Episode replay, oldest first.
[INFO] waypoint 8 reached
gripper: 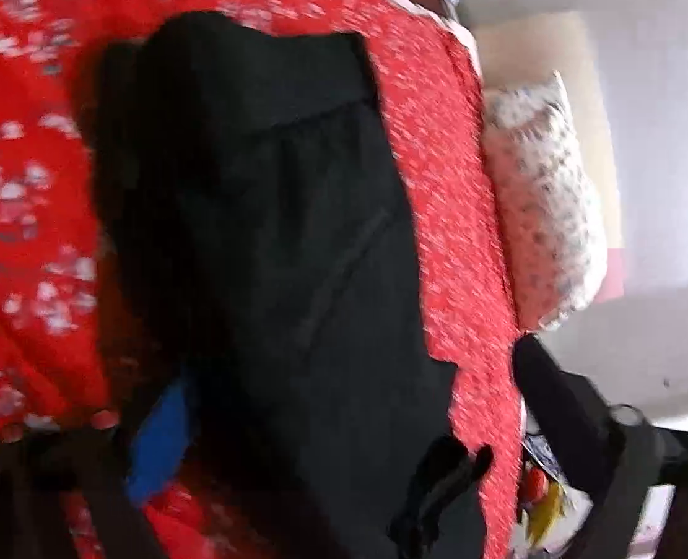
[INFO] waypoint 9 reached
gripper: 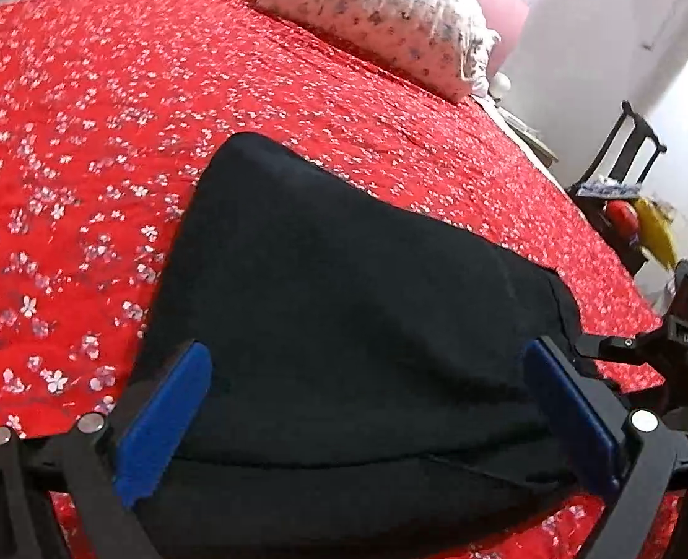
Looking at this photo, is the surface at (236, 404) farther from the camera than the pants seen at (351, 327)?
no

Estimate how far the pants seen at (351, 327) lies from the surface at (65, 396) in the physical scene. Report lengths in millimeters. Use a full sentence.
The 3D distance between the surface at (65, 396) and the pants seen at (351, 327) comes to 138 mm.

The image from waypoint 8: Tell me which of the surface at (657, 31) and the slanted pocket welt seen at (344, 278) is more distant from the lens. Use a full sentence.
Between the slanted pocket welt seen at (344, 278) and the surface at (657, 31), the one that lies farther from the camera is the surface at (657, 31).

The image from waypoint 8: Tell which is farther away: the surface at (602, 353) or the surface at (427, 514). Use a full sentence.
Looking at the surface at (602, 353) and the surface at (427, 514), the one further back is the surface at (602, 353).

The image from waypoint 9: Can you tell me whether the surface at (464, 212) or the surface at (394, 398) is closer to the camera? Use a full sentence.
Looking at the surface at (464, 212) and the surface at (394, 398), the camera sits closer to the surface at (394, 398).

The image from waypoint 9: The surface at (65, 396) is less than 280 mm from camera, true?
yes

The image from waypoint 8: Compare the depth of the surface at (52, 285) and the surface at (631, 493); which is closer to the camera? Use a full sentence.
Depth-wise, of the surface at (52, 285) and the surface at (631, 493), the nearer is the surface at (631, 493).

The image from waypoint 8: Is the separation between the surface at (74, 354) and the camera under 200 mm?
yes

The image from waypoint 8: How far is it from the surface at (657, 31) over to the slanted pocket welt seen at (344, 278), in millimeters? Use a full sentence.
The vector from the surface at (657, 31) to the slanted pocket welt seen at (344, 278) has a length of 2071 mm.

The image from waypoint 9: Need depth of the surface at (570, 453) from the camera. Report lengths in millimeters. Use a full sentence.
The photo places the surface at (570, 453) at a depth of 76 mm.

